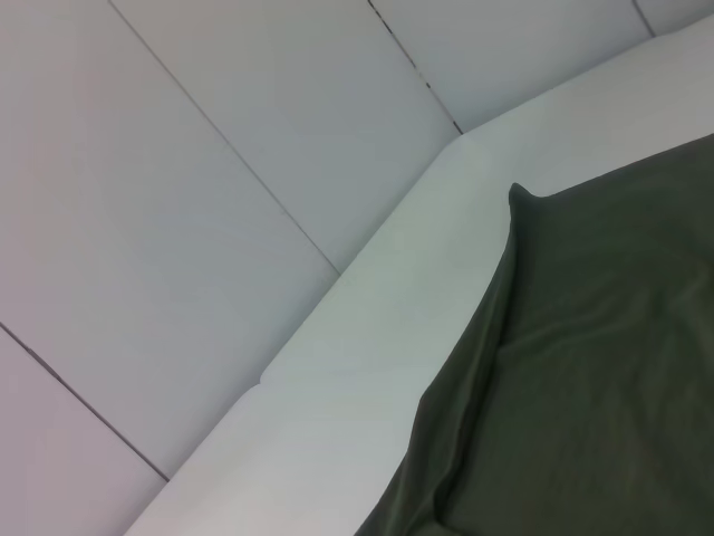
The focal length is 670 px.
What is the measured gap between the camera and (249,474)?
2.250ft

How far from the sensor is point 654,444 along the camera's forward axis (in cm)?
36.2

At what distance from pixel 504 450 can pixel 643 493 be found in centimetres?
10.9

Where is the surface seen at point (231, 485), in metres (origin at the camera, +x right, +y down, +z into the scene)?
(-0.134, 0.219, 0.696)

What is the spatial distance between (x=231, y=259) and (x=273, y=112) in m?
0.243

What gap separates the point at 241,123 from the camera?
99.6cm

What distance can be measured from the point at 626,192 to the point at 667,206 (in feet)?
0.223

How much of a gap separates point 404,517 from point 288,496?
0.607 ft

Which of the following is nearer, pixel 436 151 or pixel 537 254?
pixel 537 254

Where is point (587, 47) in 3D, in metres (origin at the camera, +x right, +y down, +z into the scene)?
(0.330, -0.329, 1.003)

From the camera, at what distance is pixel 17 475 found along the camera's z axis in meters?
0.760

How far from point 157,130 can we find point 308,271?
11.67 inches

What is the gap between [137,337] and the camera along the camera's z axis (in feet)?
2.838

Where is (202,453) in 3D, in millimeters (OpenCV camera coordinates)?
(-195, 222, 827)

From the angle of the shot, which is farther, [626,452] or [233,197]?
[233,197]

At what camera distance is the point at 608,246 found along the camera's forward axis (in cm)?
55.9

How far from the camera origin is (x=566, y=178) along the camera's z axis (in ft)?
2.444

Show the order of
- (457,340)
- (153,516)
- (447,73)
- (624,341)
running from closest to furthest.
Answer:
(624,341)
(457,340)
(153,516)
(447,73)

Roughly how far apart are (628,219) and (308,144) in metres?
0.602

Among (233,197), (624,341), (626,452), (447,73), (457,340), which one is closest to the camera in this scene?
(626,452)

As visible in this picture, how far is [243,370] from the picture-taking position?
94.6 centimetres

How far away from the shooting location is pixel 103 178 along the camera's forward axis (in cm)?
86.3

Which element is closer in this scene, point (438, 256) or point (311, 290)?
point (438, 256)
